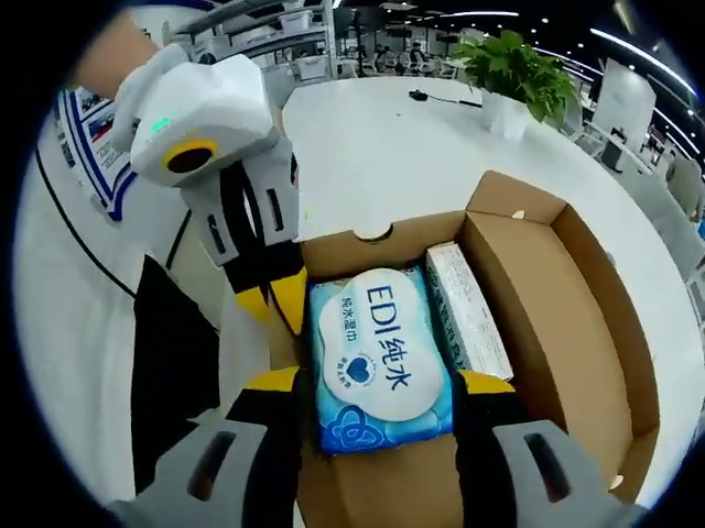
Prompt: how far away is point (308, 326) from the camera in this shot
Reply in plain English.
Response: It's roughly 17.8 centimeters from the lens.

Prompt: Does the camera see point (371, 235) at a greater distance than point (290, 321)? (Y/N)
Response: Y

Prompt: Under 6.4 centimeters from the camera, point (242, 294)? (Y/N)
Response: N

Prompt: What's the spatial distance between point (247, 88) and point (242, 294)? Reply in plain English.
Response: Around 12.4 centimeters, point to point.

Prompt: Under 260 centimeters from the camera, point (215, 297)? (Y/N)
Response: Y

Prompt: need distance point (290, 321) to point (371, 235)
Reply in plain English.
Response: Just about 16.6 centimeters.

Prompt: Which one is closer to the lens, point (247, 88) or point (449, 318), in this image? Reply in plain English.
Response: Point (247, 88) sits closer.

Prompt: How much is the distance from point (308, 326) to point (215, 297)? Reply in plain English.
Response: I'd say 134.2 centimeters.

